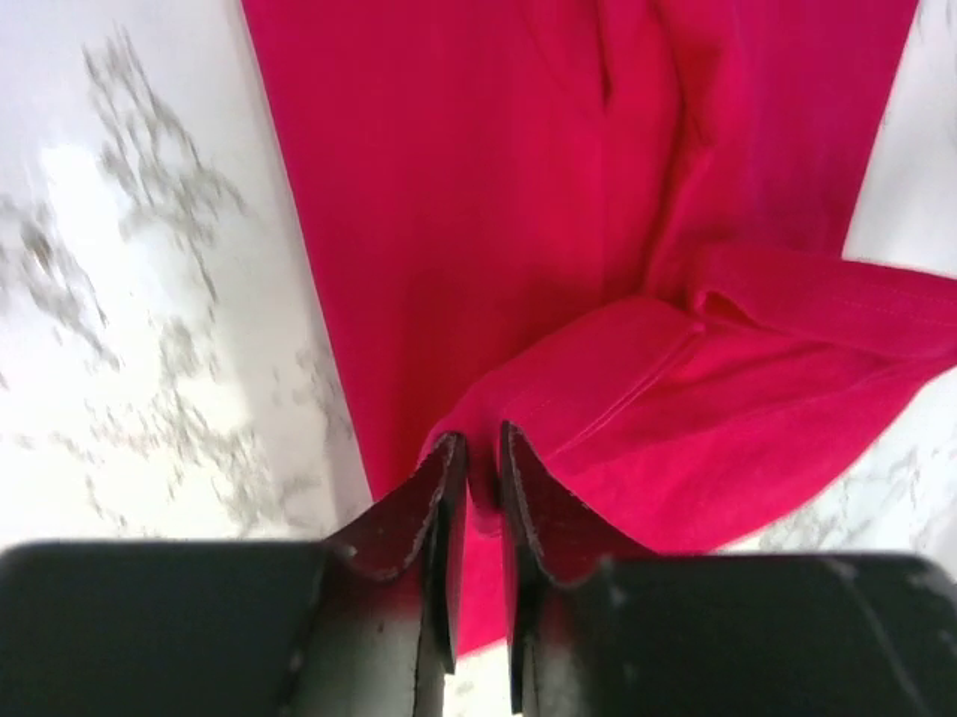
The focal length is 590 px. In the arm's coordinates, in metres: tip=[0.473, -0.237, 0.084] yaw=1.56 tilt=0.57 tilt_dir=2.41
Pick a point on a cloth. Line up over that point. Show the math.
Cloth: pixel (576, 208)
Where the gripper would land: (480, 433)
Gap right in the image ~ 0.063 m
Gap up in the image ~ 0.040 m
Image right, in the arm's axes = (cos(yaw), sin(yaw)) = (cos(1.56), sin(1.56)) = (0.011, 1.000)
Image up, in the arm's axes = (-sin(yaw), cos(yaw)) = (-1.000, 0.011)
Move = gap right * image right + gap up * image up = 0.063 * (0.011, 1.000) + 0.040 * (-1.000, 0.011) = (-0.039, 0.063) m
Target = tip + move = (0.473, -0.237) + (-0.039, 0.063) = (0.434, -0.174) m
Distance to move = sqrt((-0.039)**2 + 0.063**2) = 0.074 m
Lined up already (within 0.02 m)? 0.074 >= 0.02, so no
